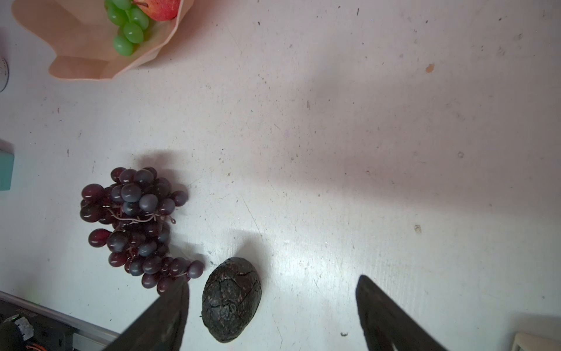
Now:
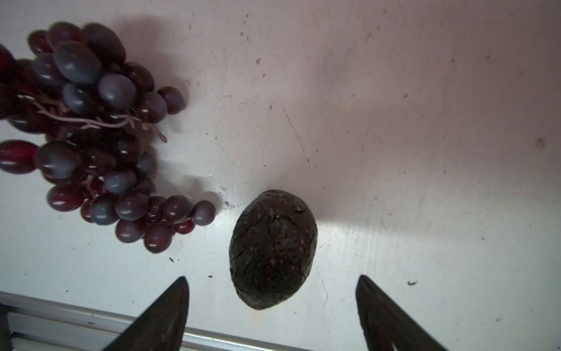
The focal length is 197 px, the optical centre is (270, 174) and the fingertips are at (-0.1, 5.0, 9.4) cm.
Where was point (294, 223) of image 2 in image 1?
[236, 283]
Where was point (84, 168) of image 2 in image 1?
[128, 243]
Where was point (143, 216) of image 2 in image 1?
[157, 271]
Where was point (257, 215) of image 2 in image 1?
[215, 276]
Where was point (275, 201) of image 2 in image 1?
[226, 267]
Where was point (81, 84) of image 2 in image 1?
[131, 202]
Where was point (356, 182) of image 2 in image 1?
[293, 252]
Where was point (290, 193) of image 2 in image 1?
[244, 260]
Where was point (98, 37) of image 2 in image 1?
[142, 177]
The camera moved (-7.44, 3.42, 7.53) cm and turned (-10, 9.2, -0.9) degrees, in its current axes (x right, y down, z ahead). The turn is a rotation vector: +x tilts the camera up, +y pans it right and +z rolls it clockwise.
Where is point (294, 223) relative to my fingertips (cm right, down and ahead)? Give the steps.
In image 1: (236, 283)
Lens distortion: small
Without the rotation = (236, 283) rotated by (10, -9.2, 0.9) degrees = (205, 244)
Disparity in x = 205 - 294 = -89 px
Pixels from centre = 205 - 270 = -65 px
Depth = (focal length × move right - pixels from centre × move ahead) / disparity = (197 × (-7.44) - (-65) × 7.53) / (-89) = (-1465.68 - (-489.45)) / (-89) = -976.23 / (-89) = 11.0 cm
Right of the camera = (x - centre x) × depth / focal length = (294 - 270) × 11.0 / 197 = 1.3 cm
Down from the camera = (y - centre y) × depth / focal length = (223 - 174) × 11.0 / 197 = 2.7 cm
From the fingertips = (right, down, depth) - fingertips = (1.3, 2.7, 11.0) - (-0.1, 5.0, 9.4) = (1.4, -2.3, 1.6) cm
Would closing now pinch that exact spot? no
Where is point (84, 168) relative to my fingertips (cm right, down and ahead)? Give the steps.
In image 1: (128, 243)
Lens distortion: small, but non-square pixels can throw off triangulation
Depth ≈ 11.3 cm
Right of the camera = (x - centre x) × depth / focal length = (84 - 270) × 11.3 / 197 = -10.7 cm
Down from the camera = (y - centre y) × depth / focal length = (168 - 174) × 11.3 / 197 = -0.3 cm
From the fingertips = (right, down, depth) - fingertips = (-10.7, -0.3, 11.3) - (-0.1, 5.0, 9.4) = (-10.6, -5.3, 1.9) cm
Would closing now pinch that exact spot? no
